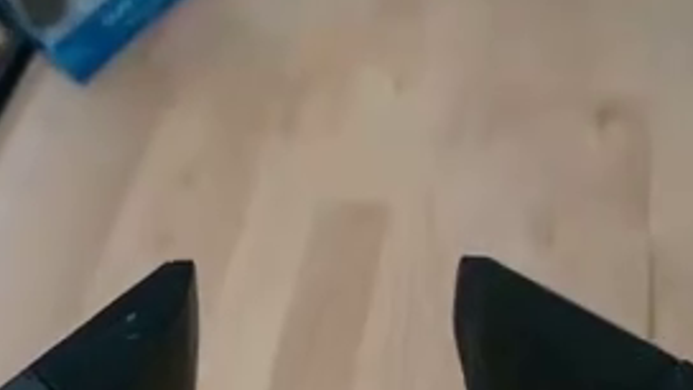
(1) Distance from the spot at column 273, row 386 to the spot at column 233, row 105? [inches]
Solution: 8.6
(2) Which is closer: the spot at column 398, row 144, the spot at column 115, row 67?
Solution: spot at column 398, row 144
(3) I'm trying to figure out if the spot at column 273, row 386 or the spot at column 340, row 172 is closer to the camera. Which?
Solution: spot at column 273, row 386
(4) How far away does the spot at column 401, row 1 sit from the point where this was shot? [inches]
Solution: 23.4
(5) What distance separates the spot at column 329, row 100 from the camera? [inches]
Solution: 21.9
